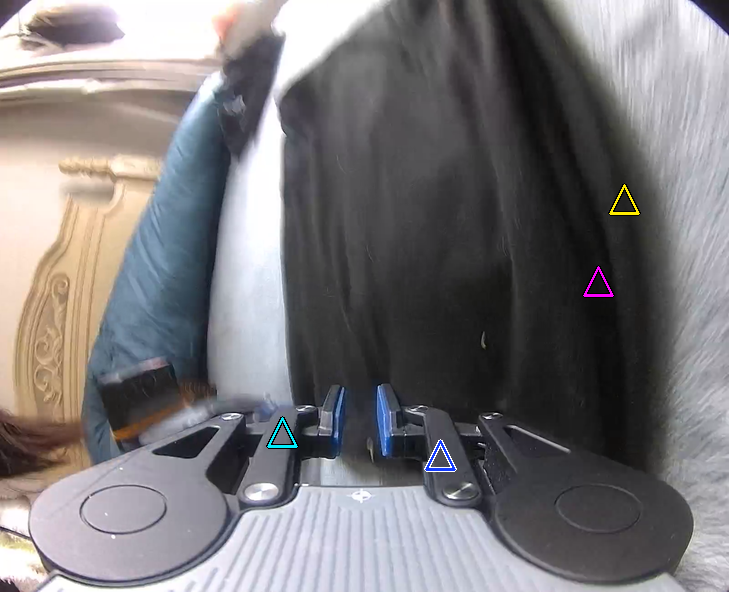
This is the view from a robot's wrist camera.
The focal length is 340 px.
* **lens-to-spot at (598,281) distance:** 108 millimeters.
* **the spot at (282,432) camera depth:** 80 millimeters.
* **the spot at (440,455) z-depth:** 71 millimeters.
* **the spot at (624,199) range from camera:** 94 millimeters.
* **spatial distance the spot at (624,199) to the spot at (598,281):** 34 millimeters.
